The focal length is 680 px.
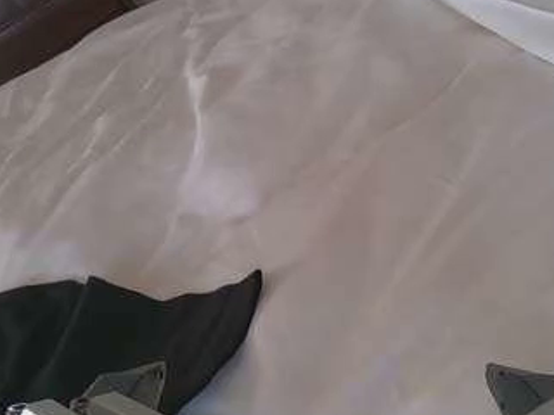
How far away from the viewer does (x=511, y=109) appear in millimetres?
348

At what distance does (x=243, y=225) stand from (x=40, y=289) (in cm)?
16.9

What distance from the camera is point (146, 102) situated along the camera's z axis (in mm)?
774

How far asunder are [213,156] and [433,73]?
0.176 meters

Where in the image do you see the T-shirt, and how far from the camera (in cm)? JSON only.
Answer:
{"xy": [201, 322], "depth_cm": 35.3}

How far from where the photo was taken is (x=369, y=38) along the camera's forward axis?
0.526 metres

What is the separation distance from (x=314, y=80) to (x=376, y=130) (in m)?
0.128

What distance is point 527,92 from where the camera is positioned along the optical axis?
0.353m

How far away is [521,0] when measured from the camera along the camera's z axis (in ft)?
1.328

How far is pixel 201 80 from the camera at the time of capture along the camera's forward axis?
707 millimetres

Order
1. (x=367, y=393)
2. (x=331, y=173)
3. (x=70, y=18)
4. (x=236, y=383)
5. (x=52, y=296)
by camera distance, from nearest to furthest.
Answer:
(x=367, y=393) → (x=236, y=383) → (x=331, y=173) → (x=52, y=296) → (x=70, y=18)

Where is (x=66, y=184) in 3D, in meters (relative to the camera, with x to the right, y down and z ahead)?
(-0.197, -0.022, 0.642)

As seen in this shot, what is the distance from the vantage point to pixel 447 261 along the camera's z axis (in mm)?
284

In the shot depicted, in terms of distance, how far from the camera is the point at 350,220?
1.151ft

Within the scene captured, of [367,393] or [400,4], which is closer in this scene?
[367,393]

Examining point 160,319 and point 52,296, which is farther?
point 52,296

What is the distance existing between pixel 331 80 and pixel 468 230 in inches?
9.50

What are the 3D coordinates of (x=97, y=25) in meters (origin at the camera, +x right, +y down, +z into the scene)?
(-0.750, -0.766, 2.872)
